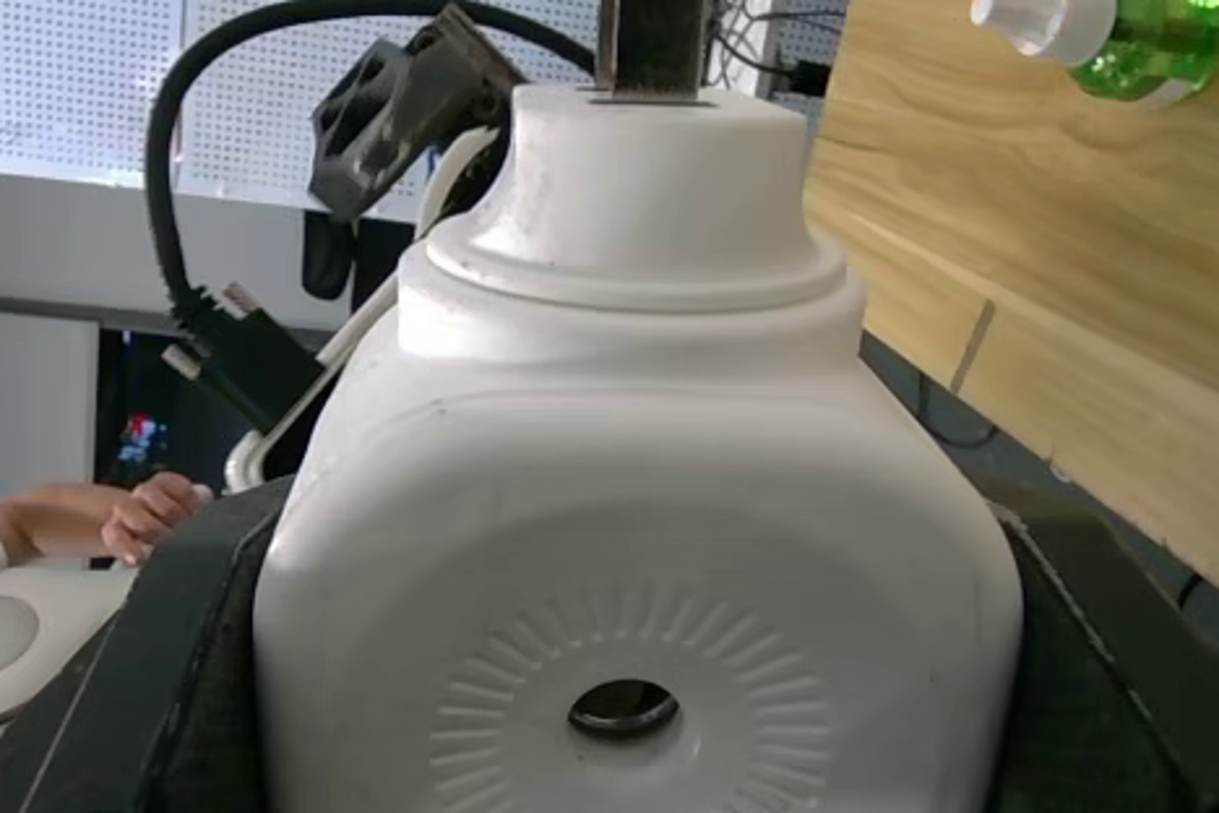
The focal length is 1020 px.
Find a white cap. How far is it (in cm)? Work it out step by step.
Position in the image: (1061, 19)
Edges: (972, 16), (1112, 25)
Size in the image = √((1112 − 972)² + (25 − 16)²) = 140 px
True size ≈ 4.6 cm
Distance = focal length × true size ÷ size in the image = 1020 × 4.6 ÷ 140 = 33.5 cm
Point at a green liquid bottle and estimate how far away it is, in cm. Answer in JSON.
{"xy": [1142, 32], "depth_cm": 33.8}
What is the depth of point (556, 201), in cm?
7.1
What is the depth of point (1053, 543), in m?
0.074
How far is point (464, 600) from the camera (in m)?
0.069
